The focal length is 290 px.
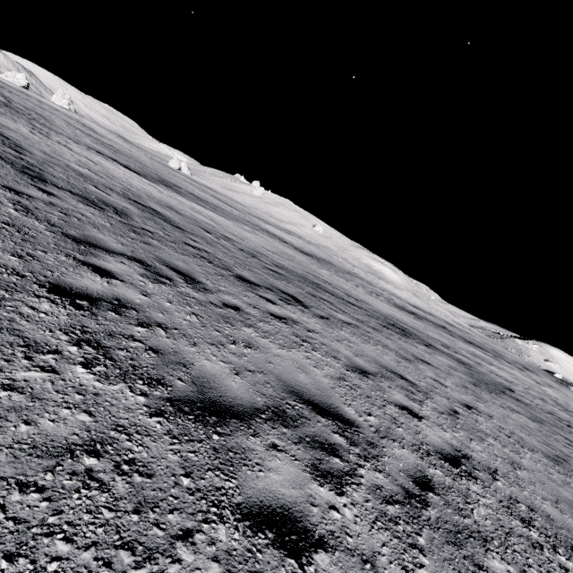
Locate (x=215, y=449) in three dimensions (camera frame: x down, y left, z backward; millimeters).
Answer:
(1360, 592, -2385)

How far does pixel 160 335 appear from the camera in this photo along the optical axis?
356cm

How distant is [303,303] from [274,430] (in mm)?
6465

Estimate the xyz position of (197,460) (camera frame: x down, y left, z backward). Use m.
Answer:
(1.34, 0.69, -2.21)

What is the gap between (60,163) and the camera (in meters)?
10.8

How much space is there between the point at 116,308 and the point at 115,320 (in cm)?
33

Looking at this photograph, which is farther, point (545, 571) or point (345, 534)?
point (545, 571)

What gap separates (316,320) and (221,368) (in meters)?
5.01

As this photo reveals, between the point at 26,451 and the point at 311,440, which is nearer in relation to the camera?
the point at 26,451

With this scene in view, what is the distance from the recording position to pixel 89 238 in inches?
209

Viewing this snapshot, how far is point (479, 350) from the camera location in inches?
1219

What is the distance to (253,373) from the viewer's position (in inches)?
152

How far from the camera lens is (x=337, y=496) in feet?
8.54

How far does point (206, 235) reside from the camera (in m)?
12.1

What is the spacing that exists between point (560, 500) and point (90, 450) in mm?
7516

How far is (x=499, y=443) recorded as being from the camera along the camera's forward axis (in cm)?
629

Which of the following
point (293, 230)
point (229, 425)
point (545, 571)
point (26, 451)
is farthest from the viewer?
point (293, 230)

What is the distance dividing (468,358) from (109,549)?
2173 centimetres

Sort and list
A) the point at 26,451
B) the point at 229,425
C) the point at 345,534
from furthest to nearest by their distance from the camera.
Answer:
the point at 229,425, the point at 345,534, the point at 26,451

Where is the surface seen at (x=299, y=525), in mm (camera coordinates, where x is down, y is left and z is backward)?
(1786, -97, -2145)

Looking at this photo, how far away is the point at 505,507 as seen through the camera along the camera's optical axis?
3934 mm

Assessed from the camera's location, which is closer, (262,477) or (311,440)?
(262,477)

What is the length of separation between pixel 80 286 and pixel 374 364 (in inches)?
245
